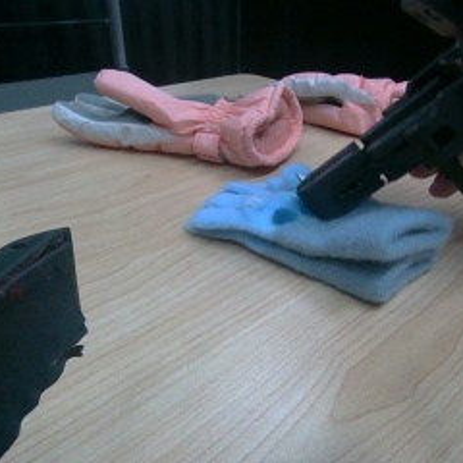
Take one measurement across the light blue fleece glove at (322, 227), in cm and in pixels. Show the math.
Real span ≈ 12.8 cm
Opposite edges: (221, 192), (430, 266)
Span in the image = √((430 − 221)² + (266 − 192)²) = 222 px
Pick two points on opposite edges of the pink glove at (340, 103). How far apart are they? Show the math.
Real span ≈ 4.9 cm
Opposite edges: (337, 128), (345, 74)
Span in the image = √((345 − 337)² + (128 − 74)²) = 55 px
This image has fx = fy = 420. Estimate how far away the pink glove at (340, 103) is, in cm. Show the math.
Depth = focal length × real span / span in the image = 420 × 4.9 / 55 = 37.4 cm
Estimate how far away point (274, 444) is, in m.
0.14
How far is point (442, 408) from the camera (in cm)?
15.0
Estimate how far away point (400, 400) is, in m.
0.15
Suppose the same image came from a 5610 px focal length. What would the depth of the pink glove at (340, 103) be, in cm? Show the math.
Depth = focal length × real span / span in the image = 5610 × 4.9 / 55 = 499.8 cm
